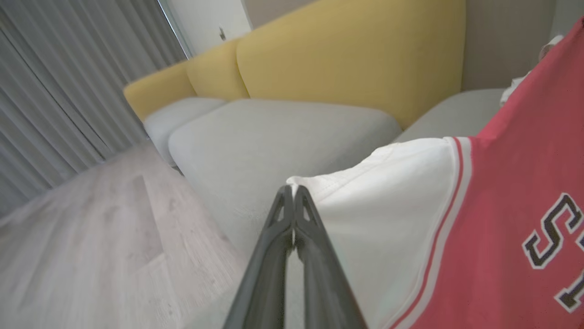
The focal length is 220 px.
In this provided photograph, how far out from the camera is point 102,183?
200.9 cm

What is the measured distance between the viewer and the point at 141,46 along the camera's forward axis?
264.5 centimetres

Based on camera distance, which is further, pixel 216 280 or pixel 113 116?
pixel 113 116

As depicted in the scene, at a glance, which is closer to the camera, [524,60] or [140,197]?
[524,60]

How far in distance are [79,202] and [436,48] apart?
102.16 inches

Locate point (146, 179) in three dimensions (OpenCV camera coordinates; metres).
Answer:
(-1.157, 0.042, 1.752)

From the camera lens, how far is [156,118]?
1.783 metres

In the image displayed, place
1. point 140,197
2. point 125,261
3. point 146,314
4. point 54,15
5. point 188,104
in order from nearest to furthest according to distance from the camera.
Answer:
point 146,314 → point 125,261 → point 140,197 → point 188,104 → point 54,15

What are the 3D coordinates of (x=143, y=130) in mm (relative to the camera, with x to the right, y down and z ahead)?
(-1949, -569, 2898)

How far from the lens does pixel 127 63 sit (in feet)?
8.565

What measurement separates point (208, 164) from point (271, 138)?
0.227 meters

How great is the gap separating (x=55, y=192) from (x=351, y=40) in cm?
326.2

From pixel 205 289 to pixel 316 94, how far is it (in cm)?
85.1

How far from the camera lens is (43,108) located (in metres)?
2.279

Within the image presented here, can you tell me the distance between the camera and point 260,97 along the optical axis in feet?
4.387

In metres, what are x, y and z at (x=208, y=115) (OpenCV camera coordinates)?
(-0.447, -0.312, 1.190)

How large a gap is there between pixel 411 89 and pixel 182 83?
7.459 ft

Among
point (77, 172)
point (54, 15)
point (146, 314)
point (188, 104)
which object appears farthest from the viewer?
point (77, 172)

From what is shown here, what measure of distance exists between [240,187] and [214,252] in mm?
473

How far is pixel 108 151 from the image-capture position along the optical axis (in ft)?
8.994

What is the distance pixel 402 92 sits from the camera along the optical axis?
0.654 metres

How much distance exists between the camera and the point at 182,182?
1.498m

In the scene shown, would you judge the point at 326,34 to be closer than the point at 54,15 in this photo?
Yes
